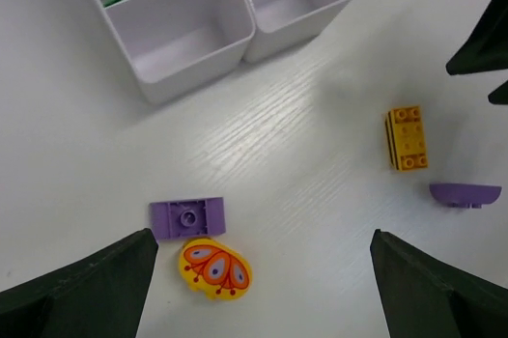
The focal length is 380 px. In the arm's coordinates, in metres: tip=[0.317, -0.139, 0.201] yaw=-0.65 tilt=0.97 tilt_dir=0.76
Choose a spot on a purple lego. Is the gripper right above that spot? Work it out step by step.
Purple lego: at (196, 217)
Going straight down, the gripper lands at: (221, 230)
Gap right in the picture: about -0.021 m
Gap up in the picture: about 0.011 m
Picture right, in the arm's axes = (cos(yaw), sin(yaw)) = (cos(-0.65), sin(-0.65)) = (0.796, -0.605)
Picture up, in the arm's axes = (-sin(yaw), cos(yaw)) = (0.605, 0.796)
Move = gap right * picture right + gap up * picture up = -0.021 * (0.796, -0.605) + 0.011 * (0.605, 0.796) = (-0.010, 0.021) m
Goal = tip + move = (0.317, -0.139) + (-0.010, 0.021) = (0.307, -0.118) m
Length of the move = sqrt((-0.010)^2 + 0.021^2) = 0.023 m
Lined up (within 0.02 m)? 0.023 >= 0.02, so no
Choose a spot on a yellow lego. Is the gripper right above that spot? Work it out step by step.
Yellow lego: at (403, 123)
Going straight down, the gripper lands at: (221, 230)
Gap right in the picture: about 0.177 m
Gap up in the picture: about 0.102 m
Picture right, in the arm's axes = (cos(yaw), sin(yaw)) = (cos(-0.65), sin(-0.65)) = (0.796, -0.605)
Picture up, in the arm's axes = (-sin(yaw), cos(yaw)) = (0.605, 0.796)
Move = gap right * picture right + gap up * picture up = 0.177 * (0.796, -0.605) + 0.102 * (0.605, 0.796) = (0.203, -0.026) m
Goal = tip + move = (0.317, -0.139) + (0.203, -0.026) = (0.520, -0.165) m
Length of the move = sqrt(0.203^2 + (-0.026)^2) = 0.205 m
Lined up (within 0.02 m)? 0.205 >= 0.02, so no
